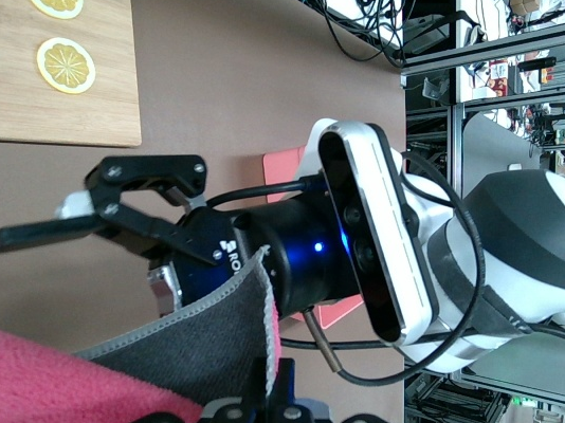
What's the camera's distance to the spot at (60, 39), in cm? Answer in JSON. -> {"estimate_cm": 45.2}
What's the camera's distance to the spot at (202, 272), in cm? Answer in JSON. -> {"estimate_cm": 22.3}
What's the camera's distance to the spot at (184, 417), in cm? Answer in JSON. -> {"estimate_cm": 14.4}
